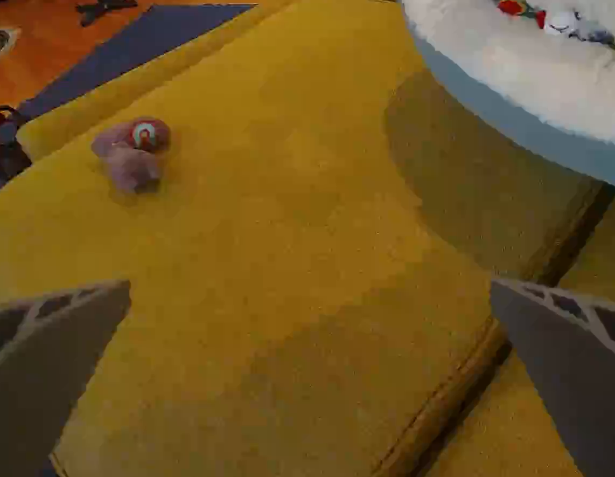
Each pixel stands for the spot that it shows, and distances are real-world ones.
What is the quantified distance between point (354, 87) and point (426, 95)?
0.087 m

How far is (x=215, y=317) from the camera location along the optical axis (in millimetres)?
422

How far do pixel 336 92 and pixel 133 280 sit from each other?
29.8 centimetres

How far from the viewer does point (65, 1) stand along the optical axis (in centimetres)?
339.7

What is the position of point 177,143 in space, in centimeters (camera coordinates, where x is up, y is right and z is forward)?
(10.5, -14.9, 59.0)

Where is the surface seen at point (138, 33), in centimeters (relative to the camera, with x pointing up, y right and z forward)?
(102.8, -87.8, 253.7)

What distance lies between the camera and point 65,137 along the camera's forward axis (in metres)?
0.771

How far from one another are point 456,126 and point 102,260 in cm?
36.4

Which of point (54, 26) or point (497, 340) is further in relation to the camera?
point (54, 26)

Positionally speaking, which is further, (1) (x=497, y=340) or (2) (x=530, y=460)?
(1) (x=497, y=340)

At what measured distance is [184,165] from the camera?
554 mm

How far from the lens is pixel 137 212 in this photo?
1.715ft

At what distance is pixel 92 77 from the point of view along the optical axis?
89.51 inches

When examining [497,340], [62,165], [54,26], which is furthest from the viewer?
[54,26]

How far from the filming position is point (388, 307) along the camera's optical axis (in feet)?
1.327

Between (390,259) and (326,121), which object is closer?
(390,259)

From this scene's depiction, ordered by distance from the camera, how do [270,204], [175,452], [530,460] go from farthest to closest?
[270,204] → [175,452] → [530,460]

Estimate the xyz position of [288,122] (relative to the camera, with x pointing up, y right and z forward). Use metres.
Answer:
(0.125, -0.021, 0.565)

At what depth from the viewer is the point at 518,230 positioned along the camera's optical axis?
43.4 cm

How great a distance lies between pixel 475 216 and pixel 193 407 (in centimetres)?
26.7

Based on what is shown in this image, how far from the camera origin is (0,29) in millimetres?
3273

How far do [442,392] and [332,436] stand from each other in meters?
0.084

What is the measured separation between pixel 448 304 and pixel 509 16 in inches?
8.86
